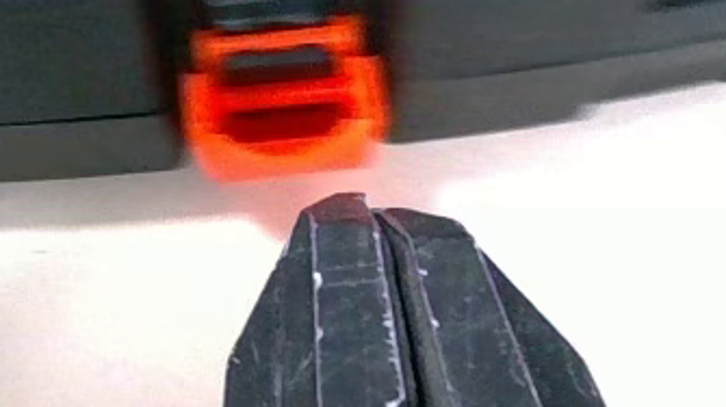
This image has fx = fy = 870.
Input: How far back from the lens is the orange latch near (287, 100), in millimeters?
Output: Its depth is about 123 mm.
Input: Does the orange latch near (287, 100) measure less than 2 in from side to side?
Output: yep
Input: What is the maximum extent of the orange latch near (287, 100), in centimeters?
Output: Around 3.0 cm long.
